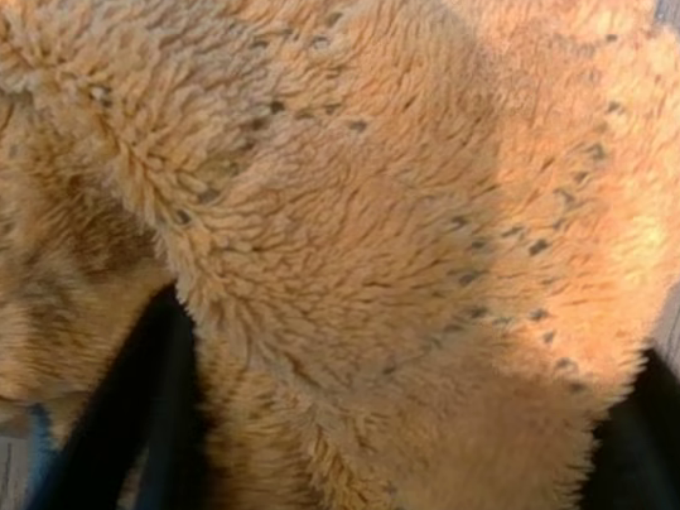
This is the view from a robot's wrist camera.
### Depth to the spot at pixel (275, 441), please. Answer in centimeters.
9 centimeters.

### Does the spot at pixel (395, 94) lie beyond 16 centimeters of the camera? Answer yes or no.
No.

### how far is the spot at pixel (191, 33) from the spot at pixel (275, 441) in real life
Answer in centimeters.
4 centimeters.

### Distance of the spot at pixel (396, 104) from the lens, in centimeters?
8 centimeters.

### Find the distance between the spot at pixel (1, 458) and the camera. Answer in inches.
6 inches.

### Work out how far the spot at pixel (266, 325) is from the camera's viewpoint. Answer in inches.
3 inches.

